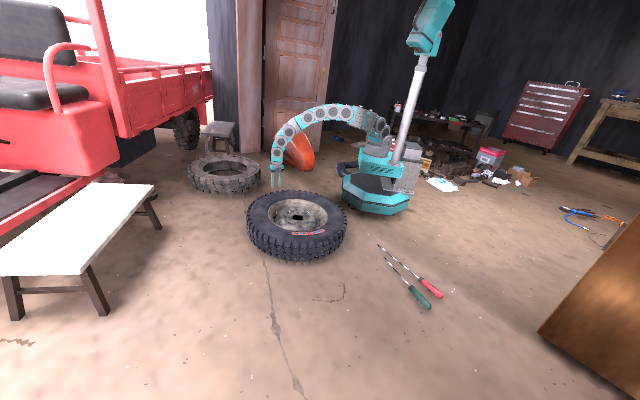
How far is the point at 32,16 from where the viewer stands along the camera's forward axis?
100.0 centimetres

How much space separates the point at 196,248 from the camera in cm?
122.9

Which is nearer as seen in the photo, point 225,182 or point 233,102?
point 225,182

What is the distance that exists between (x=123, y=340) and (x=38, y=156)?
2.938 feet

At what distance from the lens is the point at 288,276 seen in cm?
114.9

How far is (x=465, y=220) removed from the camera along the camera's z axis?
1814mm

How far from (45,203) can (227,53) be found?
1712mm

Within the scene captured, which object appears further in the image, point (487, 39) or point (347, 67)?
point (487, 39)

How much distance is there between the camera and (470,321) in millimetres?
1061

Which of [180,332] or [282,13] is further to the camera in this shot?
[282,13]

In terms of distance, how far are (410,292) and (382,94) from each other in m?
3.52

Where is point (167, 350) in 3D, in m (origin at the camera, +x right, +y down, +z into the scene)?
(-0.486, 0.480, 0.814)

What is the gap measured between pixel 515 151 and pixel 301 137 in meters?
3.61

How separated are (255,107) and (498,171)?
2.52 m

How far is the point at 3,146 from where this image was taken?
1061 mm

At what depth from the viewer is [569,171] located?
3.33m

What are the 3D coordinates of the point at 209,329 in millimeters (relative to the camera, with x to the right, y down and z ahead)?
(-386, 452, 891)

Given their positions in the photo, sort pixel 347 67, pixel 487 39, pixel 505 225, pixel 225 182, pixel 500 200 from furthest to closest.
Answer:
pixel 487 39 → pixel 347 67 → pixel 500 200 → pixel 505 225 → pixel 225 182

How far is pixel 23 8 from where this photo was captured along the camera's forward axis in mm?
987

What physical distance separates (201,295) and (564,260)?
6.591ft

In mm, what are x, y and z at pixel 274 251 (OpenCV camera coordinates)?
(-215, 243, 1205)

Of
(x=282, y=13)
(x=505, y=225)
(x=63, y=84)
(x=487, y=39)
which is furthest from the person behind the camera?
(x=487, y=39)

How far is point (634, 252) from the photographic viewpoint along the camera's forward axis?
784mm
